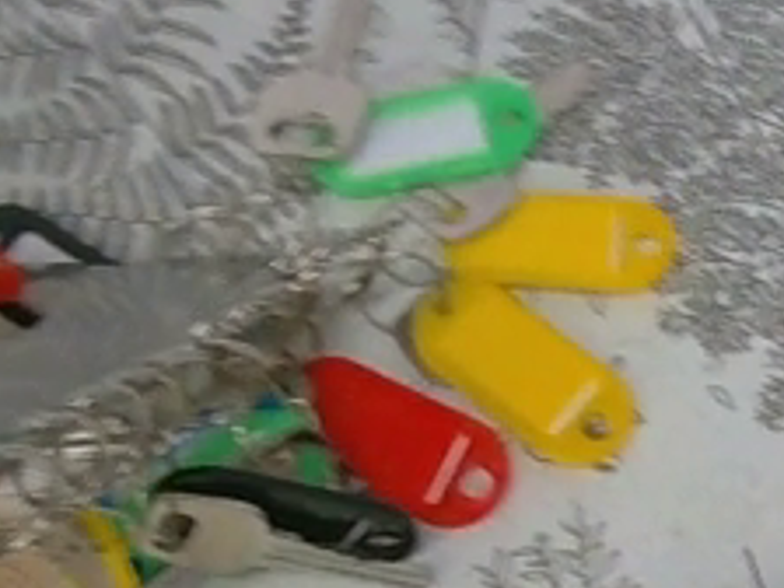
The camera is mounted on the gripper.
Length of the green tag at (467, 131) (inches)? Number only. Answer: 1.6
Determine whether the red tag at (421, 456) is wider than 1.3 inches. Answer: No
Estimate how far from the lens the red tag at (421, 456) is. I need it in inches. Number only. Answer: 10.0
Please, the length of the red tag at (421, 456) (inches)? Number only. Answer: 1.5
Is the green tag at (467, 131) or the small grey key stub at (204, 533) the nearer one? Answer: small grey key stub
